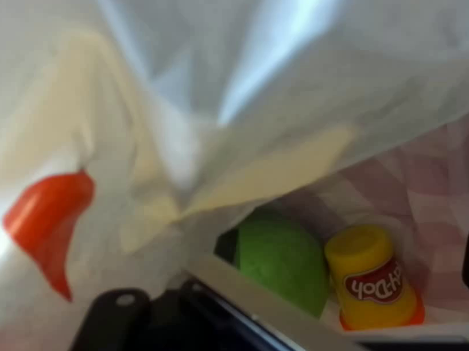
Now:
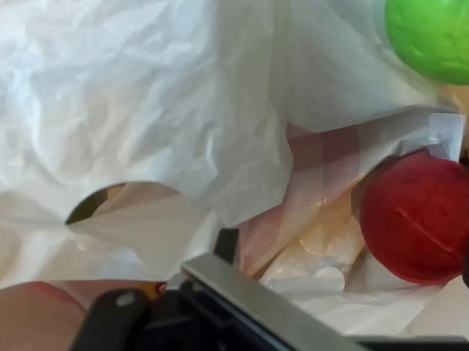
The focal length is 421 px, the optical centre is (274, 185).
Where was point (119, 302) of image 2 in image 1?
on the gripper
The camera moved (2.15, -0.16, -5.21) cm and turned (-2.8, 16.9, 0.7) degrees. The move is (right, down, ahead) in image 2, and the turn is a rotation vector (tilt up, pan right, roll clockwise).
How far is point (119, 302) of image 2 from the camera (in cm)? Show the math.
In image 1: it moves with the camera, so can't triangulate
Depth: about 10.2 cm
